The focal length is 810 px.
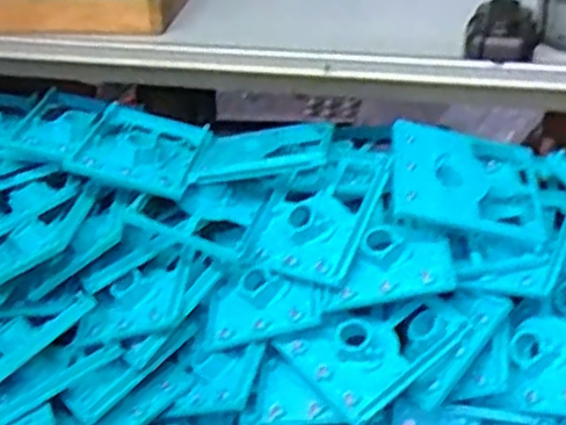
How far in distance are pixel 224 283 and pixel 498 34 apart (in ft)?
0.947

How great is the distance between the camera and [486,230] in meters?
0.623

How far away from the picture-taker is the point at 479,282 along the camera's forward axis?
61.4 cm

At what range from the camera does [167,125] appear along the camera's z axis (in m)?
0.734

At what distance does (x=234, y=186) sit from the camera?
26.61 inches

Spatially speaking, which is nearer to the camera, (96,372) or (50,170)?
(96,372)

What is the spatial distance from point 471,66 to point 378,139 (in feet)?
0.505

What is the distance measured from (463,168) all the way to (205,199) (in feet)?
0.687

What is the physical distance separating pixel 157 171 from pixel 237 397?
0.625ft

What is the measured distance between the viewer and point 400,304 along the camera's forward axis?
627 mm

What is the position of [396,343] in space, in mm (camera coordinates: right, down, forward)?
(83, 96, 605)

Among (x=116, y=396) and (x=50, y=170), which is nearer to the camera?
(x=116, y=396)

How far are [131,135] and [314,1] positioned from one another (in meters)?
0.324

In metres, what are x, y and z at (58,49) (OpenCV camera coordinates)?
(-0.190, -0.138, 0.674)

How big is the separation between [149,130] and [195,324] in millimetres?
178

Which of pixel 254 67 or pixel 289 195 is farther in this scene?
pixel 289 195

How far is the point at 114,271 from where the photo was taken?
2.164 ft

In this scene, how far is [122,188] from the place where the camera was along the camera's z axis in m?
0.648

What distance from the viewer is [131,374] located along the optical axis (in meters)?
0.643

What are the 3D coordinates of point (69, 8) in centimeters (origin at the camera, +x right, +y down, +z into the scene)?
(-19.1, -18.1, 71.0)

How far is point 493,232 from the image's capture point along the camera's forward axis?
61.9cm
